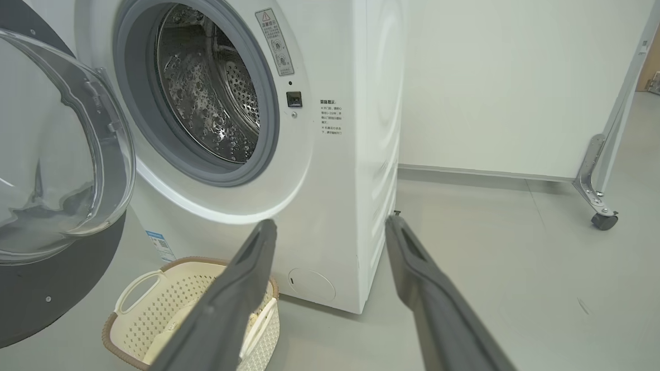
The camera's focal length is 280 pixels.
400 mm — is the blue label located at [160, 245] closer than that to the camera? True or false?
False

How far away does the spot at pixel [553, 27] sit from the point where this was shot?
729 mm

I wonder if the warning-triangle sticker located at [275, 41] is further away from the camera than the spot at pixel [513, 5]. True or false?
False

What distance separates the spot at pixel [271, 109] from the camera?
411 mm

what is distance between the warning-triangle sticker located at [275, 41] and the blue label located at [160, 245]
623 mm

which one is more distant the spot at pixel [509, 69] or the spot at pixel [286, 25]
The spot at pixel [509, 69]

